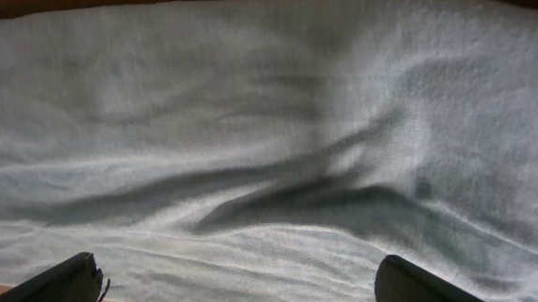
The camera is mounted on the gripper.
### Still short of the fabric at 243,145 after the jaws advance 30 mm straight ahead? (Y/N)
Y

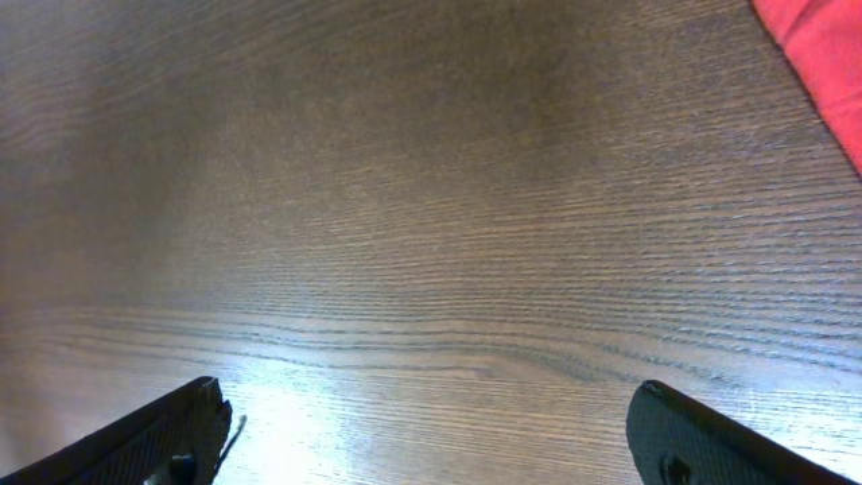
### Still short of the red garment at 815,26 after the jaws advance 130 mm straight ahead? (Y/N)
N

